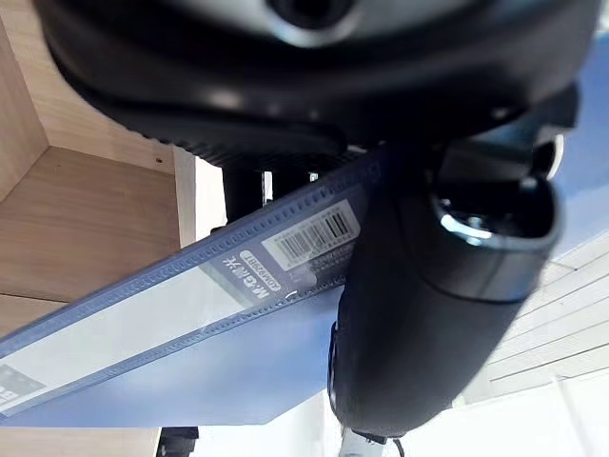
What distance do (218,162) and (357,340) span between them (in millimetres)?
53

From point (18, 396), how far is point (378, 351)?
133 mm

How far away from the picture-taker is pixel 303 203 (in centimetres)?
7.0

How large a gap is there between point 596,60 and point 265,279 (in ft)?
0.314

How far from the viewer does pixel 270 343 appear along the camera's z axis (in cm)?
11.7

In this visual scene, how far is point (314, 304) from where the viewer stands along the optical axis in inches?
3.76

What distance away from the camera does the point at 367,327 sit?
61 mm

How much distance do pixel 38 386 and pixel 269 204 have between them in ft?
0.357

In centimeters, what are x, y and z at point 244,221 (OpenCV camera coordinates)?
(-1.8, -0.6, 7.2)

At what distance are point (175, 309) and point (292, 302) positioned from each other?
0.036 metres

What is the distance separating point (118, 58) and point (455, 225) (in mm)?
57

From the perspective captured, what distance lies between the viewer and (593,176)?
0.288 feet

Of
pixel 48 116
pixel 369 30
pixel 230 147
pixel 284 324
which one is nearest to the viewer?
pixel 369 30

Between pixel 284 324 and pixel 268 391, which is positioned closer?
pixel 284 324

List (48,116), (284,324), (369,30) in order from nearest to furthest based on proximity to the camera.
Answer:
1. (369,30)
2. (284,324)
3. (48,116)

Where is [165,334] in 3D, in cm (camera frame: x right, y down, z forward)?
(-5.0, 3.0, 9.3)

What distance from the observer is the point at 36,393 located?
101mm

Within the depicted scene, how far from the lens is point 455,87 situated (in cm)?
4.2

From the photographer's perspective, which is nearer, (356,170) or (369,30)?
(369,30)

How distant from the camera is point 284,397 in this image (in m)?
0.174

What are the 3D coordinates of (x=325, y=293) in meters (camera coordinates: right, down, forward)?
(0.003, 0.016, 0.092)

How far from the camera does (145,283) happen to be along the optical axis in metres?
0.081

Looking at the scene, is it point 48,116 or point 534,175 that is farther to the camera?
point 48,116
